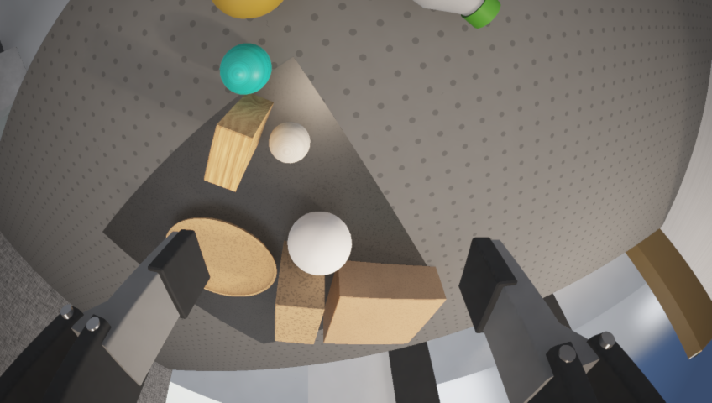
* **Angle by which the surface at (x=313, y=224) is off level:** 81°
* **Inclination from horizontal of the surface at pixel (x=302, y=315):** 0°
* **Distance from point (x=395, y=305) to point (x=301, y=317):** 4.7 inches
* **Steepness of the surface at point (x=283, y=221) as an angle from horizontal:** 0°
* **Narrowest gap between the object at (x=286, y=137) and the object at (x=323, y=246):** 2.3 inches
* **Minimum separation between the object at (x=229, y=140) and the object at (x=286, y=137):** 0.3 inches
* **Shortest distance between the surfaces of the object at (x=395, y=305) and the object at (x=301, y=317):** 0.8 inches
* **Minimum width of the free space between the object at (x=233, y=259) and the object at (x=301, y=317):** 0.2 inches
